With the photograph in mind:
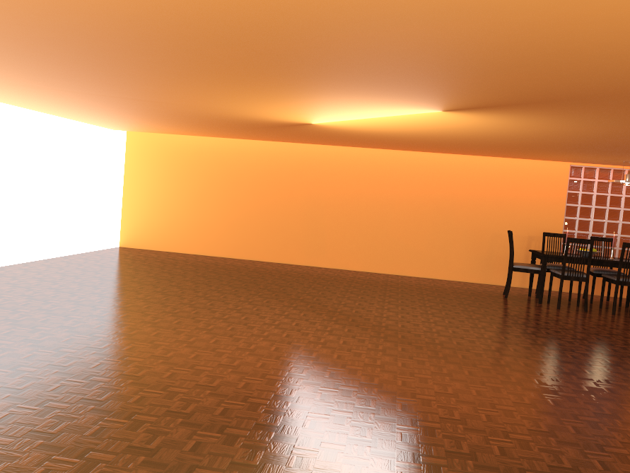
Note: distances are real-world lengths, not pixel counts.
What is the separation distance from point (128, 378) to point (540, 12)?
258 centimetres

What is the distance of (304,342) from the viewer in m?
4.44

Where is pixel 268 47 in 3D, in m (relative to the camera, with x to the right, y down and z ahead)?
(-0.22, -0.88, 2.90)

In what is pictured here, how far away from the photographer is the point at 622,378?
4.23 m

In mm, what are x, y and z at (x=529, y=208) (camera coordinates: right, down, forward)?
(2916, -375, 8606)

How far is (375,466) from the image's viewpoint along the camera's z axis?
250 centimetres

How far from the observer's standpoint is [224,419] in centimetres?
284

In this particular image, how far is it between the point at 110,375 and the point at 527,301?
544 centimetres

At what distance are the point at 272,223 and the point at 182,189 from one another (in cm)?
146

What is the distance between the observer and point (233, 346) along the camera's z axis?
163 inches

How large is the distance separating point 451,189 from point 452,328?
368 cm

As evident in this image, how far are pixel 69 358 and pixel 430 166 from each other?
20.4 feet

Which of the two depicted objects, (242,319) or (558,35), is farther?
(242,319)

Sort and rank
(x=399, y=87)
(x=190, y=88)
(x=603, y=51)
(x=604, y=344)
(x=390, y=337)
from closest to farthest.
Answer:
(x=603, y=51) < (x=399, y=87) < (x=190, y=88) < (x=390, y=337) < (x=604, y=344)

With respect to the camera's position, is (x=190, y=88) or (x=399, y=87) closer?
(x=399, y=87)

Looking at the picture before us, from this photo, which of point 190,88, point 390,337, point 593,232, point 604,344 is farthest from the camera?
point 593,232

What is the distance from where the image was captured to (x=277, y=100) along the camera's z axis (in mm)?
4599

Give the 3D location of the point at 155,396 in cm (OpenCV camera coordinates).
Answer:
(-78, 79, 306)

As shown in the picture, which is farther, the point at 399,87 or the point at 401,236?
the point at 401,236

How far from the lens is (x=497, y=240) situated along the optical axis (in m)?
8.69

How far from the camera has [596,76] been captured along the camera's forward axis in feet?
9.85

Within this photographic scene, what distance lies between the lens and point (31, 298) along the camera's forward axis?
5121 millimetres

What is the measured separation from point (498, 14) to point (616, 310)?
6147 millimetres
